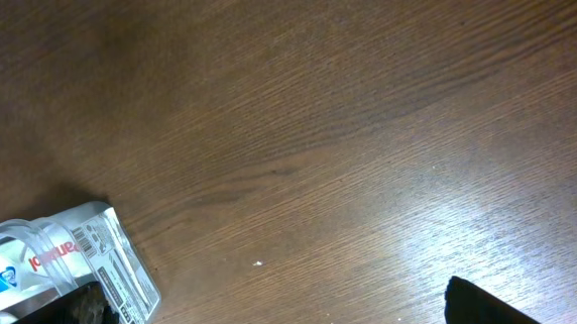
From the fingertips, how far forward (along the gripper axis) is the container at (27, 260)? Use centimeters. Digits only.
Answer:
13.7
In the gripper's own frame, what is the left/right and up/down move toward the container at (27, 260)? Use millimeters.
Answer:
left 190 / down 96
